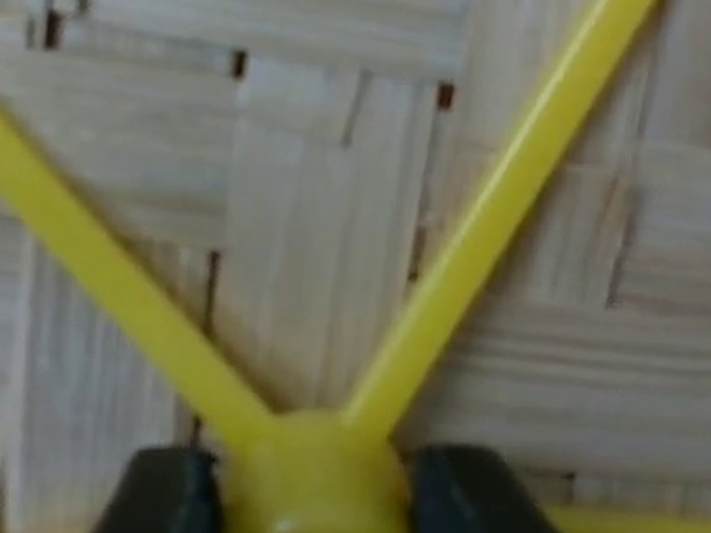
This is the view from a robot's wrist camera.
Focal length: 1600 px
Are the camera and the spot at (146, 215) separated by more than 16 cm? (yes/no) No.
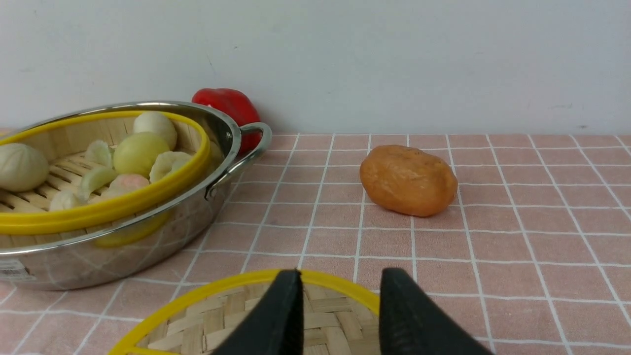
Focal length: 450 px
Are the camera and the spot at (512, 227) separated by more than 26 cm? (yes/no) Yes.
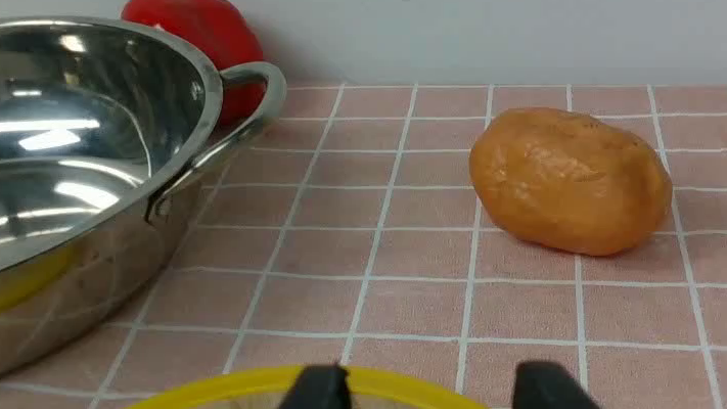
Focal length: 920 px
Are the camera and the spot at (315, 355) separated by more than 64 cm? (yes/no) No.
